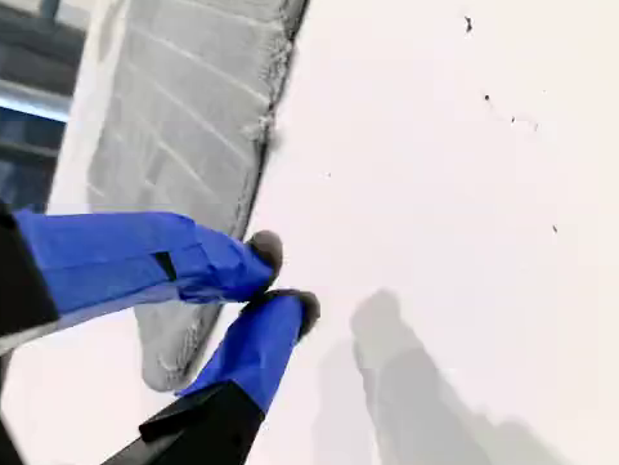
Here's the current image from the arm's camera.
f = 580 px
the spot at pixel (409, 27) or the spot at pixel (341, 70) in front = spot at pixel (409, 27)
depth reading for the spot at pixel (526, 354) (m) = 0.110
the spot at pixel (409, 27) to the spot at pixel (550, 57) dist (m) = 0.049
